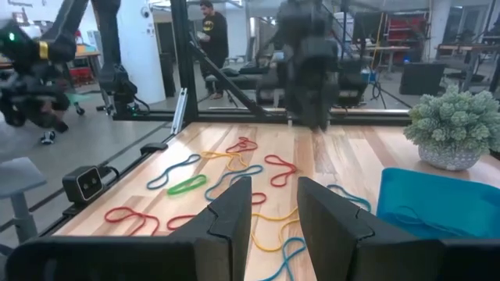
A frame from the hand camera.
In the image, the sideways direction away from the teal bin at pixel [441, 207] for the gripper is left.
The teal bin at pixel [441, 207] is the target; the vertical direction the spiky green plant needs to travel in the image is down.
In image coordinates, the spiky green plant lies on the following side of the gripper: right.
